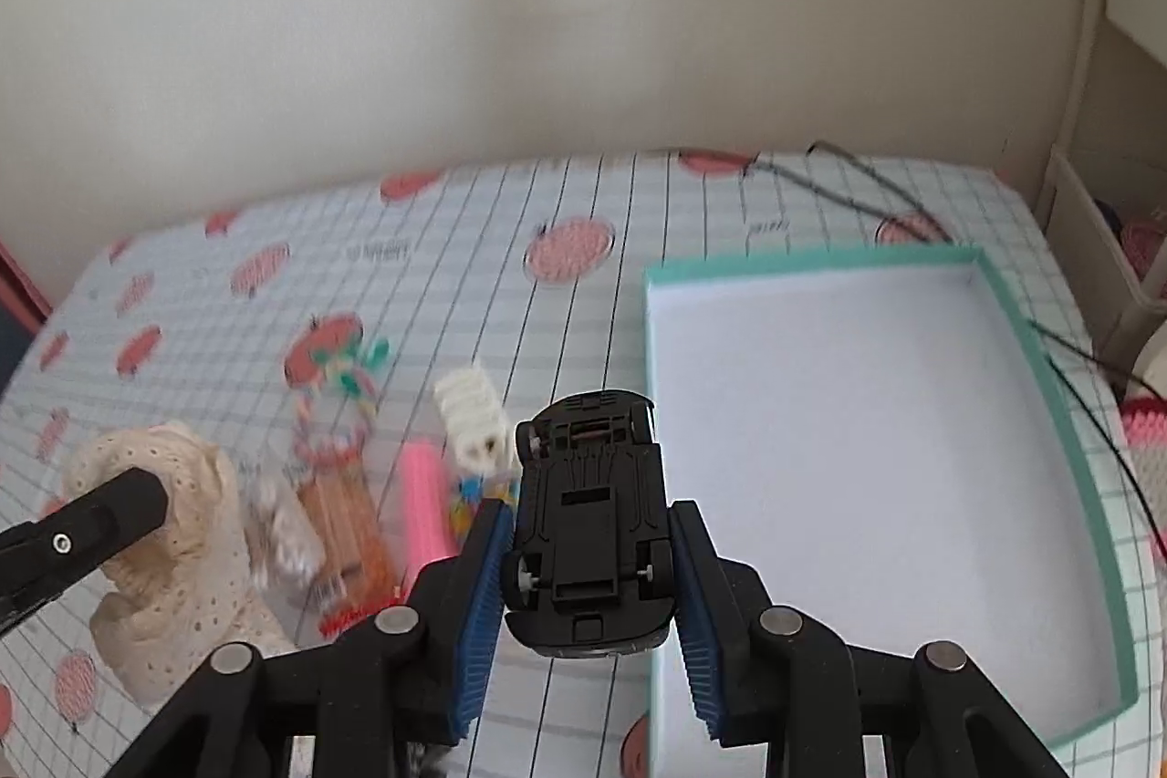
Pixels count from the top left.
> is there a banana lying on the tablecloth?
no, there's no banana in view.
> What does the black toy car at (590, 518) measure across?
0.033 m
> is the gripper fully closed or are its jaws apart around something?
its jaws are partly open, closed around an object held between them.
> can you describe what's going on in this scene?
a gripper is holding an upside-down black toy car above a table covered in a white grid cloth with red fruit-like prints. a white tray with a teal rim sits empty on the right, and a cluster of small items, including a pink cylinder and some cream fabric, is on the left. a second dark gripper-like piece reaches in from the left edge.
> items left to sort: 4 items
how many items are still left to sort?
4 items
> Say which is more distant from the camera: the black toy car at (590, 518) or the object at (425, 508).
the object at (425, 508)
